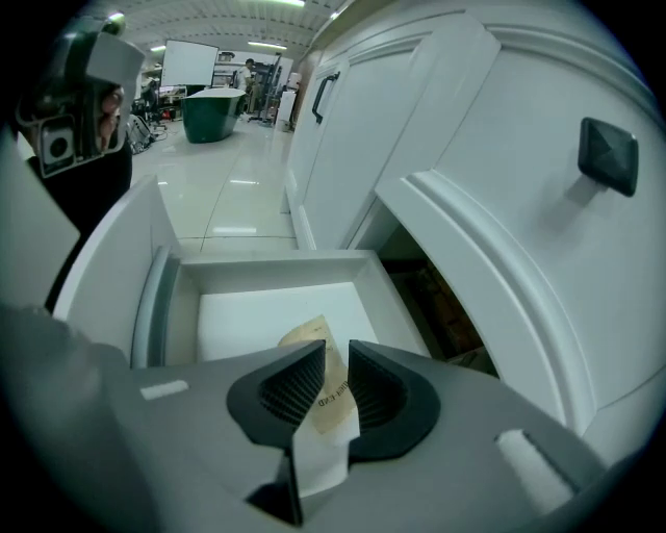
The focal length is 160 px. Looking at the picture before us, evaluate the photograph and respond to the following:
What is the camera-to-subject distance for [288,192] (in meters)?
0.563

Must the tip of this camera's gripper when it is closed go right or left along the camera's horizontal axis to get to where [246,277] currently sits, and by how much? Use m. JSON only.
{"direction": "left", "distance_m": 0.086}

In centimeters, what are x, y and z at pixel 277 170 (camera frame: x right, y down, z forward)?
(-37.7, -62.9, 91.4)

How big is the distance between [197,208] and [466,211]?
86.1 cm

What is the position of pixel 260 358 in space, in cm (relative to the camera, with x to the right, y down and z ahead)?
(-3.6, 4.5, 6.5)

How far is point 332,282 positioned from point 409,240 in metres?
0.135

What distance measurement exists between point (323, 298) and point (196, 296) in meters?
0.150

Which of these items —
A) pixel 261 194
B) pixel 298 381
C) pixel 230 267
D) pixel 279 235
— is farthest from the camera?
pixel 261 194

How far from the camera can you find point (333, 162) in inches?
9.12

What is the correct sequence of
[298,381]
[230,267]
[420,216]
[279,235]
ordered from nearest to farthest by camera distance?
[298,381] → [420,216] → [230,267] → [279,235]

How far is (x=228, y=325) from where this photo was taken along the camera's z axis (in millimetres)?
144

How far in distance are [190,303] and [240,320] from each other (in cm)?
5.7

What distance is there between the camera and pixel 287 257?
0.156 m

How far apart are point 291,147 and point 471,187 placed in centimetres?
71.4

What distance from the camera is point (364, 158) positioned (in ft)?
0.514

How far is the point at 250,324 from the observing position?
0.499 feet

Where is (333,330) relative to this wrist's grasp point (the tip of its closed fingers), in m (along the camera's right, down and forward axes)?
(0.006, 0.024, 0.071)

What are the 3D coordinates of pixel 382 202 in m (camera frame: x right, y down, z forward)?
(0.050, -0.066, 0.155)

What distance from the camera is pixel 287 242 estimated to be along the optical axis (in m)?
0.601

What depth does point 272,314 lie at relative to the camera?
0.165 meters

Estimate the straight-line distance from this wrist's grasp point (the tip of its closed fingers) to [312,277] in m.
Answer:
0.093

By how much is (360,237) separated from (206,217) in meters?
0.688

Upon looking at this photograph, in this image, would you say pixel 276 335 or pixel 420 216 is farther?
pixel 276 335

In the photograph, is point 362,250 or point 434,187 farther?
point 362,250

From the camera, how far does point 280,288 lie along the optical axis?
184 mm

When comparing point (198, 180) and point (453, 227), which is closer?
point (453, 227)

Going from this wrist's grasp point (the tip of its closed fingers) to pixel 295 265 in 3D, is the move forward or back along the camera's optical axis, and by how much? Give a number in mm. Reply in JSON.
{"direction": "forward", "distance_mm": 58}
